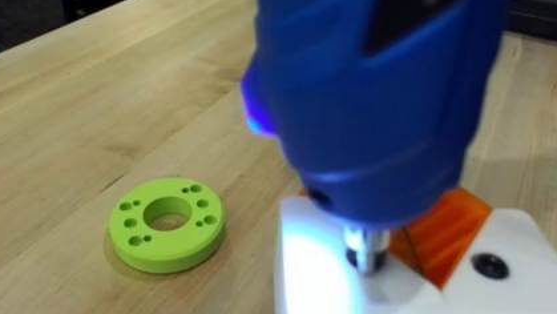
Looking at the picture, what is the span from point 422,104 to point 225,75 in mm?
502

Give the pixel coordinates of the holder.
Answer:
[528, 276]

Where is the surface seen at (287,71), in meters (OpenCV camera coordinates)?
(0.001, -0.014, 0.079)

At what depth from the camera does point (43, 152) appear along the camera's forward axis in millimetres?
440

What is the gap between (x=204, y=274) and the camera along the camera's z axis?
1.139ft

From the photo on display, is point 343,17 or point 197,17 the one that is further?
point 197,17

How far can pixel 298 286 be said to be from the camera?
98 mm

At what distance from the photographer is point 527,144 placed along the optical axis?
48.2cm

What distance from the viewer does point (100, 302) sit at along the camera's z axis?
0.324 m

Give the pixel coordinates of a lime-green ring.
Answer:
[166, 226]

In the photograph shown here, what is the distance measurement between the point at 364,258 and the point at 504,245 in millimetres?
29

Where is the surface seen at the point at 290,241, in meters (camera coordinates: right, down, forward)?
(0.003, 0.018, 0.107)

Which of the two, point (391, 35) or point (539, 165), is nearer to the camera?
point (391, 35)

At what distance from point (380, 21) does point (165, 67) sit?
20.90 inches

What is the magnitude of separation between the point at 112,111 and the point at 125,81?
0.062 m

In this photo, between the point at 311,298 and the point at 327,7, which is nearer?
the point at 327,7

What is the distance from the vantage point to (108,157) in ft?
1.435

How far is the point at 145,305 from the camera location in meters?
0.326

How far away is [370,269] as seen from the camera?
100mm
